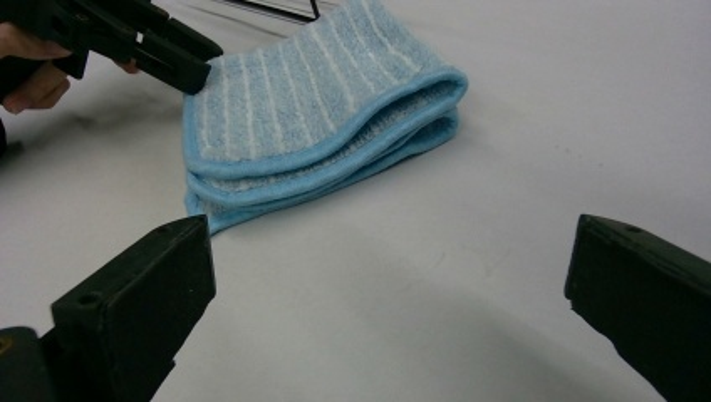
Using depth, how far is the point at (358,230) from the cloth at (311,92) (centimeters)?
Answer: roughly 8.5 centimeters
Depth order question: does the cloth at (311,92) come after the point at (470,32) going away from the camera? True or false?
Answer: false
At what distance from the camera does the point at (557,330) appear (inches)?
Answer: Its depth is about 4.9 inches.
